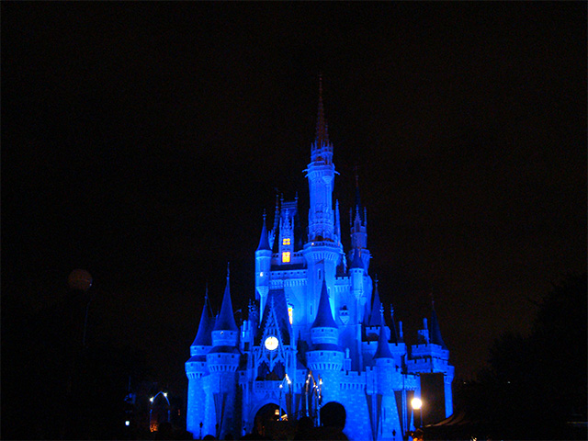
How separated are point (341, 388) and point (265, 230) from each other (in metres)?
21.4

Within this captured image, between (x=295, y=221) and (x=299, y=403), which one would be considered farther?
(x=295, y=221)

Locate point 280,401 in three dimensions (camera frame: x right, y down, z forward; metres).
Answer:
(-1.24, 16.75, 61.50)

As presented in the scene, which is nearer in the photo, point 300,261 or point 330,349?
point 330,349

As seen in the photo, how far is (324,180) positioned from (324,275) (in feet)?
37.4

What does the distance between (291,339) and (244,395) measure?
6.93m

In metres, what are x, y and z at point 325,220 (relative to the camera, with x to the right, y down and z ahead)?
(3.46, 0.05, 72.31)

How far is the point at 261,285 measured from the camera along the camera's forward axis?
7262 cm

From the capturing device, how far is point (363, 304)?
71.0 meters

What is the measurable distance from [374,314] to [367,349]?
409cm

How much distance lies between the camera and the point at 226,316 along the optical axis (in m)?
66.2

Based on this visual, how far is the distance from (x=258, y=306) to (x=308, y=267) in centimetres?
693

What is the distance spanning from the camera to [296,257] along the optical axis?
7412 centimetres

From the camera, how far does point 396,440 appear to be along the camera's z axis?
60625 millimetres

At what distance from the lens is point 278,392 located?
61906mm

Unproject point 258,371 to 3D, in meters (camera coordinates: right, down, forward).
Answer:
(-3.39, 14.49, 63.56)

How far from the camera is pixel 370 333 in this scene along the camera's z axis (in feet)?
222

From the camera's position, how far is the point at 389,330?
2704 inches

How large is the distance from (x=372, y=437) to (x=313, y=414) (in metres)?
6.93

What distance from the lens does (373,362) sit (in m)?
64.2

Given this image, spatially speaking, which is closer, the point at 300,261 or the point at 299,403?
the point at 299,403
